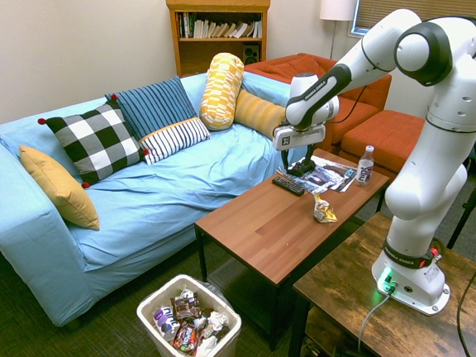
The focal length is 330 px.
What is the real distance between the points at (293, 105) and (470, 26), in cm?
44.6
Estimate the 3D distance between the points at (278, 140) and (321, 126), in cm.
16.5
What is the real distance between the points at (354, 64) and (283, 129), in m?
0.37
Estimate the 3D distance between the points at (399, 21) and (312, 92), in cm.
26.3
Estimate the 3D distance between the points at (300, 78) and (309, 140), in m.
0.24
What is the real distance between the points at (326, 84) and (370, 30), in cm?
15.7
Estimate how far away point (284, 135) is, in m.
1.12
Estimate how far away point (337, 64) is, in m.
0.83
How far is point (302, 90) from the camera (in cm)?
103.1
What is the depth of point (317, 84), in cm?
87.2
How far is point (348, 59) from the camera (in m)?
0.81
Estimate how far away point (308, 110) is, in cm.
92.0
